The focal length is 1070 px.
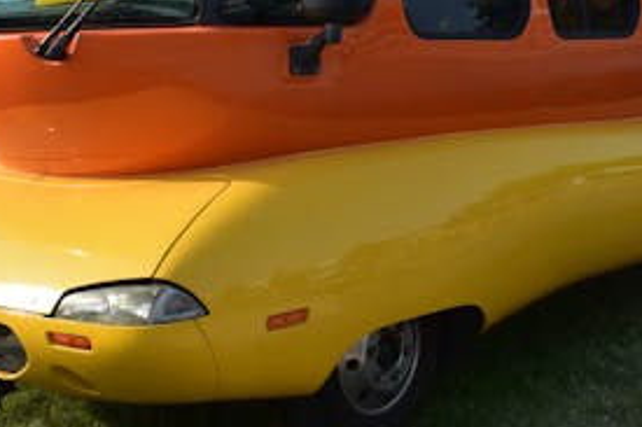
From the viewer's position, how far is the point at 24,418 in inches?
180

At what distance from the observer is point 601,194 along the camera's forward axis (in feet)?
15.9

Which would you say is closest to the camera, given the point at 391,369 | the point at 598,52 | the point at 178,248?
the point at 178,248

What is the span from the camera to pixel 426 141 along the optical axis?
4.39 m

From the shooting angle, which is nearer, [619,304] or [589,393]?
[589,393]

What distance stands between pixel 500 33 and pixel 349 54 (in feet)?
3.14

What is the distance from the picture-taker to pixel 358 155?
4.14 meters

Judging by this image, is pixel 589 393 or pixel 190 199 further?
pixel 589 393

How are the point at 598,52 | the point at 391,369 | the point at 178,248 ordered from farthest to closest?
1. the point at 598,52
2. the point at 391,369
3. the point at 178,248

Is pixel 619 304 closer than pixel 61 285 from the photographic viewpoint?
No

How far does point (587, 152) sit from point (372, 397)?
61.4 inches

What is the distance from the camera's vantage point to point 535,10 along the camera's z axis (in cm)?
477

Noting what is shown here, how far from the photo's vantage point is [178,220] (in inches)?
144

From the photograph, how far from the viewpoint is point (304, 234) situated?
3.72m

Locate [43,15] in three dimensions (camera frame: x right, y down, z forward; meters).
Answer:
(-1.01, -0.72, 3.89)

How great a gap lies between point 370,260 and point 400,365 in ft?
2.11

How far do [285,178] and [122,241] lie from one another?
2.05 ft

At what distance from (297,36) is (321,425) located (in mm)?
1430

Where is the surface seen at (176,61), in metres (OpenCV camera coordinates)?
(-0.50, -0.52, 3.65)

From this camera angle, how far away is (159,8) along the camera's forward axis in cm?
369

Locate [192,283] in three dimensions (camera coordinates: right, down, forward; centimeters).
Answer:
(-41, 22, 348)

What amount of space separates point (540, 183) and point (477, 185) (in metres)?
0.39

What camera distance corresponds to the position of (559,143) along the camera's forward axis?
476 cm
